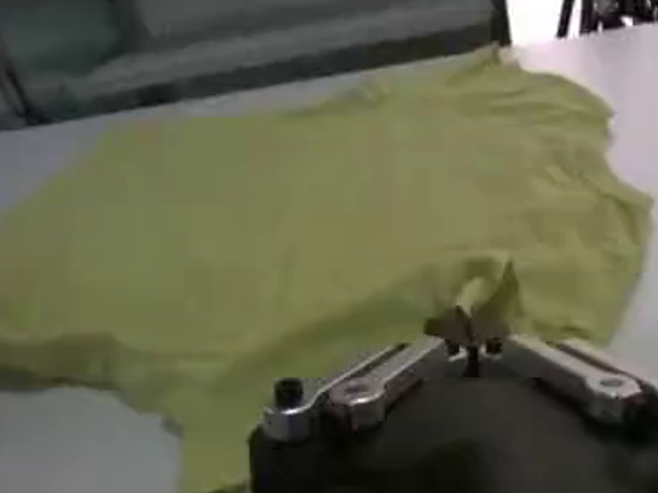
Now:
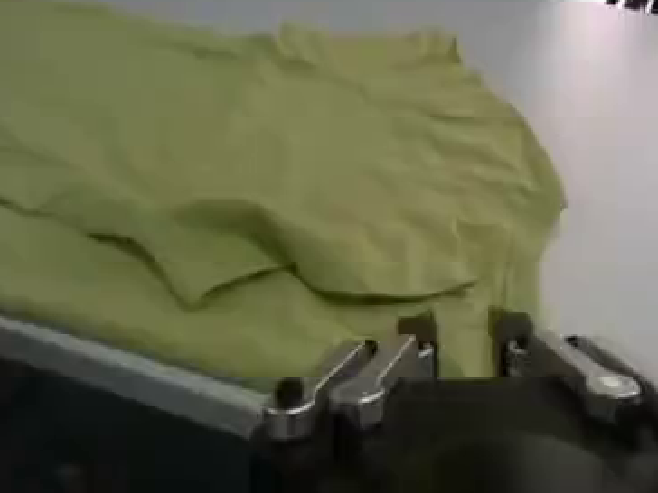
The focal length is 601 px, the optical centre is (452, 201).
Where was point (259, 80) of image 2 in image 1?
[292, 234]
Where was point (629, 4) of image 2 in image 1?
[583, 32]
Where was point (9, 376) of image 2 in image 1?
out of view
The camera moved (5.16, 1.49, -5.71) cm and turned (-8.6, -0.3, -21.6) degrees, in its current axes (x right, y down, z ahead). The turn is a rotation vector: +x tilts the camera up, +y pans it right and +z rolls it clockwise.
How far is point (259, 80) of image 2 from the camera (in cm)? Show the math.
In image 1: (292, 234)
Lens distortion: small
With the camera's turn undone = (292, 234) rotated by (8.6, 0.3, 21.6) degrees = (310, 84)
Shift in x = 310 - 259 = 51 px
Pixels from centre = 310 - 452 = -142 px
Depth = (focal length * move right - pixels from centre * move ahead) / shift = (601 * 5.16 - (-142) * (-5.71)) / 51 = (3101.16 - 810.82) / 51 = 2290.34 / 51 = 44.9 cm
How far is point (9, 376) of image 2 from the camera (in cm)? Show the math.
In image 1: out of view, so can't triangulate
Depth by eye: about 101.3 cm
